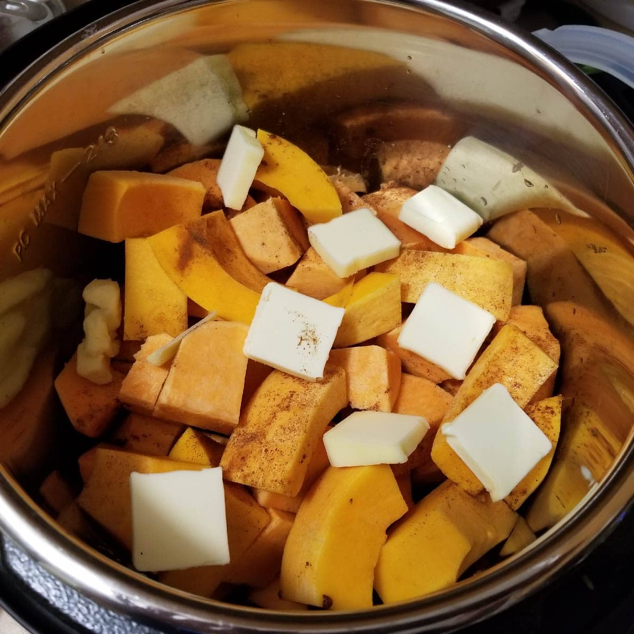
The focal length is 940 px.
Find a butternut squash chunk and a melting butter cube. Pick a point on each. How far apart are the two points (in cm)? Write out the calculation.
Butternut squash chunk: at (487, 371), depth ≈ 35.2 cm
Melting butter cube: at (496, 441), depth ≈ 32.9 cm
Difference across the image ≈ 2.3 cm
Depth difference = 35.2 - 32.9 = 2.3 cm
Straight-line distance = √(difference across the image² + depth difference²) = √(2.3² + 2.3²) = 3.3 cm
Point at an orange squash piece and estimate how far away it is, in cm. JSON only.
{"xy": [340, 537], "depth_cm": 31.3}
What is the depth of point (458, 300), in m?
0.362
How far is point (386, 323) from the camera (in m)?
0.369
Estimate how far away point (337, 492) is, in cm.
32.2
